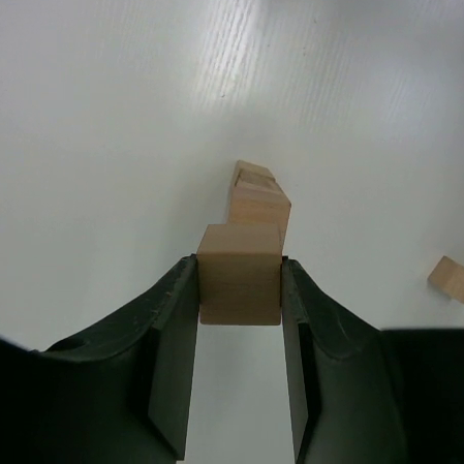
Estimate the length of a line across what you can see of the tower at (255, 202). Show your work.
True span ≈ 3.1 cm
Edges: (230, 196), (290, 211)
Apparent span = √((290 − 230)² + (211 − 196)²) = 62 px
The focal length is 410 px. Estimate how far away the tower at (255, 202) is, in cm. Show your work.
Depth = focal length × true span / apparent span = 410 × 3.1 / 62 = 20.5 cm
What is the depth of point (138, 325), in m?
0.09
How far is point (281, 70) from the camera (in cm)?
35.1
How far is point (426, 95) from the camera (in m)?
0.36
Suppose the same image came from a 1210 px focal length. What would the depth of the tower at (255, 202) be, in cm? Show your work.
Depth = focal length × true span / apparent span = 1210 × 3.1 / 62 = 60.5 cm
